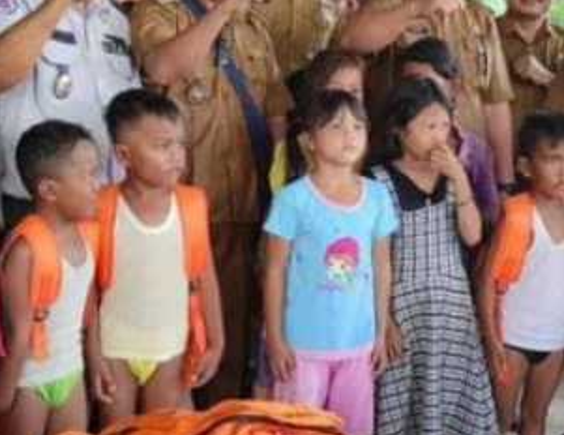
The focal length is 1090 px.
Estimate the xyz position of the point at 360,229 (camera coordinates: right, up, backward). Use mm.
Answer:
(215, -33, -2970)

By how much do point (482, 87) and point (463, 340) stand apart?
84 cm

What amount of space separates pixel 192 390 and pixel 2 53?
45.4 inches

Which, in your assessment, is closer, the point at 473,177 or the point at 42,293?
the point at 42,293

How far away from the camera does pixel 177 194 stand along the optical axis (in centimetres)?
302

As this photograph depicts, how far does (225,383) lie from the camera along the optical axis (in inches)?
141

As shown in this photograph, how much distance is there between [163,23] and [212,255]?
718 mm

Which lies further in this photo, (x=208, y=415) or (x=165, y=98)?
(x=165, y=98)

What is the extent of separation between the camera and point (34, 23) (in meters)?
2.75

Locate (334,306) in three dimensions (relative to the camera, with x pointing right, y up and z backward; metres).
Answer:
(0.14, -0.24, -2.96)

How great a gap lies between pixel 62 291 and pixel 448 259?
1.08m

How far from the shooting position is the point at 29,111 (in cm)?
299

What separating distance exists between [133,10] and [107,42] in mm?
155

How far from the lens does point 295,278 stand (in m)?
2.98

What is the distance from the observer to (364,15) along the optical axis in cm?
323

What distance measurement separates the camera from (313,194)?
9.68 feet

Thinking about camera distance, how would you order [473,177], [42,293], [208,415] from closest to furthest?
1. [208,415]
2. [42,293]
3. [473,177]

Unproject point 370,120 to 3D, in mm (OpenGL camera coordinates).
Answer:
(281, 308, -3460)

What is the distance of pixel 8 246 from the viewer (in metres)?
2.82

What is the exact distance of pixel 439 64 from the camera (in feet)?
10.5

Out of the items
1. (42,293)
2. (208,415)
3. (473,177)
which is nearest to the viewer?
(208,415)

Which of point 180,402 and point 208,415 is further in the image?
point 180,402

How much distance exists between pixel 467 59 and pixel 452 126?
0.36 m
